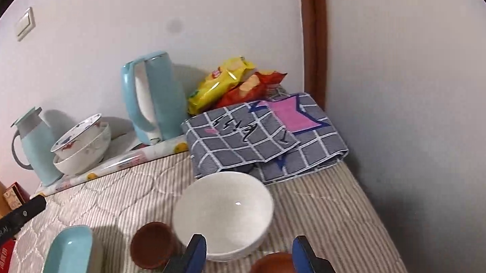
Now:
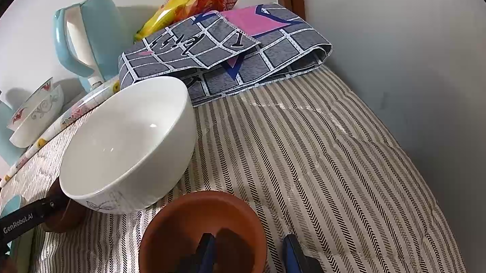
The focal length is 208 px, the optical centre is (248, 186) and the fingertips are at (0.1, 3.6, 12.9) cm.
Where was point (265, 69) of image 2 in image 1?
[302, 165]
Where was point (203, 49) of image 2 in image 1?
[258, 139]
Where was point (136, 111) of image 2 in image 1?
[228, 192]
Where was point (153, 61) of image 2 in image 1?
[223, 145]
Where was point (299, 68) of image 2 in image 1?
[324, 165]
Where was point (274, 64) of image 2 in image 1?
[309, 162]
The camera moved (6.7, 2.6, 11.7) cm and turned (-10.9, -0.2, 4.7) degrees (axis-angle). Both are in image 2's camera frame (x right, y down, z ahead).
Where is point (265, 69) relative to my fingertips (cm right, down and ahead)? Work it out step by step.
Same point in image 1: (302, 165)
Lens distortion: too large to triangulate
Estimated depth ≈ 20.8 cm
Right of the camera ≈ 2.0 cm
Down from the camera ≈ -13.3 cm
Offset = (right, down, depth) - fingertips = (2.0, -13.3, 20.8) - (0.1, 3.6, 12.9) = (1.9, -16.9, 7.9) cm
Would closing now pinch that exact spot? no
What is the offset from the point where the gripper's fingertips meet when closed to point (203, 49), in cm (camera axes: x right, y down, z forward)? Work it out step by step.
Same point in image 1: (258, 139)
Lens distortion: too large to triangulate
Estimated depth ≈ 22.1 cm
Right of the camera ≈ -5.9 cm
Down from the camera ≈ -17.8 cm
Offset = (right, down, depth) - fingertips = (-5.9, -17.8, 22.1) - (0.1, 3.6, 12.9) = (-6.0, -21.4, 9.2) cm
Would closing now pinch that exact spot? no
